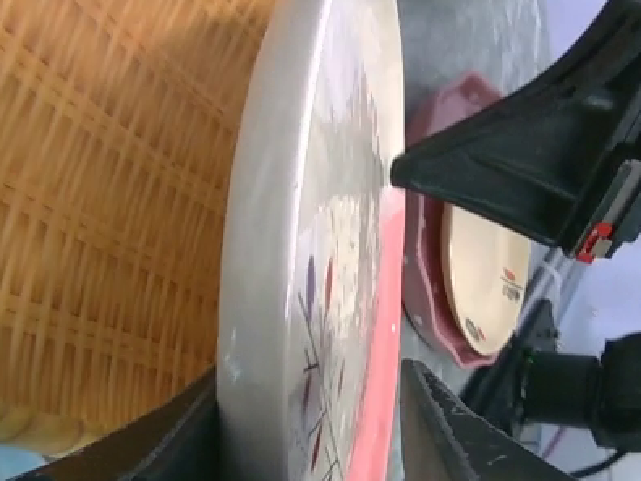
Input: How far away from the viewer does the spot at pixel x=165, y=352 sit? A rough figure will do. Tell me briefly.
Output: Approximately 214 mm.
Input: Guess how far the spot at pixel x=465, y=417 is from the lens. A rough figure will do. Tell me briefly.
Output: The depth is 100 mm.
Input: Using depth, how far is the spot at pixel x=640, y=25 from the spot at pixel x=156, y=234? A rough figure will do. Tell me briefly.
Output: Estimated: 190 mm.
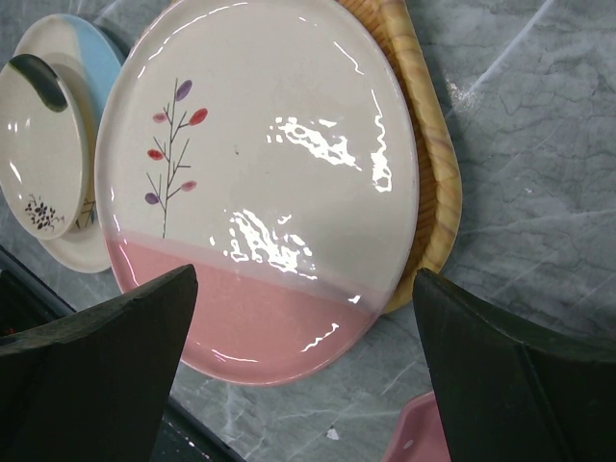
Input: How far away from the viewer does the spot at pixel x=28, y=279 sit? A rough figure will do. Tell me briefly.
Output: Approximately 424 mm.
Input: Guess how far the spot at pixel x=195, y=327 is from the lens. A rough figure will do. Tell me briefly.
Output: The depth is 223 mm.
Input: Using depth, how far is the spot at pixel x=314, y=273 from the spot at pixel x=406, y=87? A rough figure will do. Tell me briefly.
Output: Estimated: 93 mm.
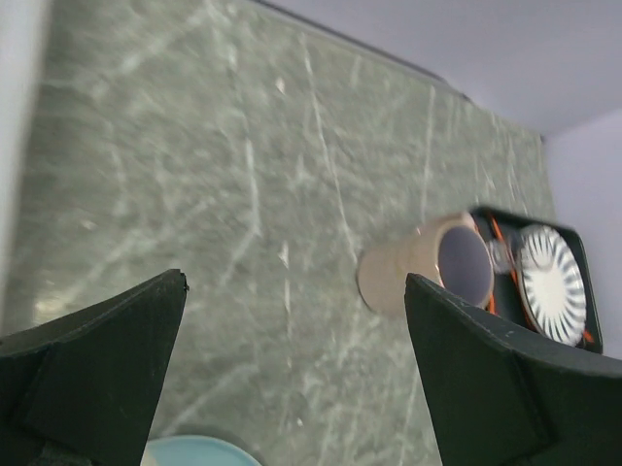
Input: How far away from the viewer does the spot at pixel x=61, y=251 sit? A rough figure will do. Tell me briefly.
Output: Approximately 286 mm.
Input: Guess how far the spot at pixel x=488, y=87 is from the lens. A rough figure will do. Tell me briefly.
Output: The depth is 632 mm.
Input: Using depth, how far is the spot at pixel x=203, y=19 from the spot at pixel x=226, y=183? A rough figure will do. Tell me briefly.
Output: Estimated: 181 mm.
